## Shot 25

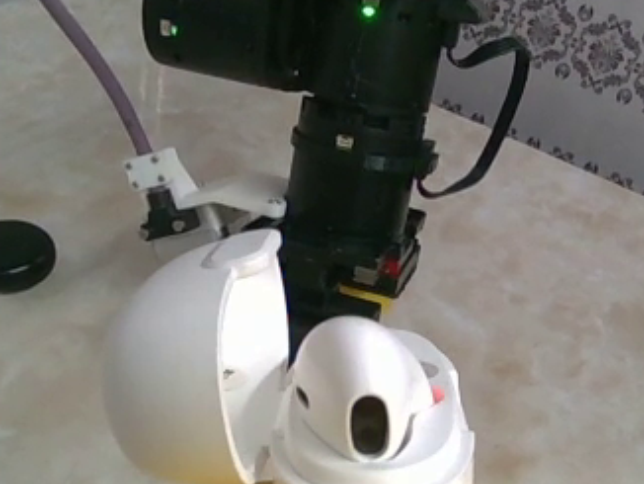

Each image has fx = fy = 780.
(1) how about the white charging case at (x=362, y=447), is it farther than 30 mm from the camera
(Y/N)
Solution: Y
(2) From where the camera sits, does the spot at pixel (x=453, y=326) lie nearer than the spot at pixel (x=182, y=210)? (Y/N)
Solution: N
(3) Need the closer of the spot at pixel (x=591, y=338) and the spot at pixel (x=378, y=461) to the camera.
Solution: spot at pixel (x=378, y=461)
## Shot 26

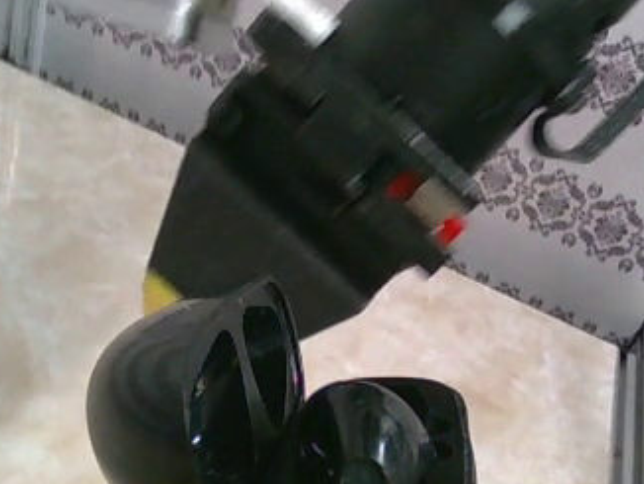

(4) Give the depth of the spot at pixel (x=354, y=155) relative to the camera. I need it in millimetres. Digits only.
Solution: 169
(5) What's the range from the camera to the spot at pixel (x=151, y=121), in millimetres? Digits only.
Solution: 865
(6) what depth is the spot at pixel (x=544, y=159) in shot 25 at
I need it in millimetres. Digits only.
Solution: 655
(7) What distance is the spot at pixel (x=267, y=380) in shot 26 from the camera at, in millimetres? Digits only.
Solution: 89
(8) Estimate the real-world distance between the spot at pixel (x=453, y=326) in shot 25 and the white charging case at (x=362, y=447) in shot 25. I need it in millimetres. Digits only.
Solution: 407
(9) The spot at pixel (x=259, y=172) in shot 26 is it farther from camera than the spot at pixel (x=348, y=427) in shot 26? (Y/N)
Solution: Y
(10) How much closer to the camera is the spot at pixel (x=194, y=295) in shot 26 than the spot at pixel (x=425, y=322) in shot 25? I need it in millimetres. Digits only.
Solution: 271
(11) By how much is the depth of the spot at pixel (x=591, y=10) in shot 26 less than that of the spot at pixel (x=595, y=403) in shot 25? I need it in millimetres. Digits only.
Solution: 251
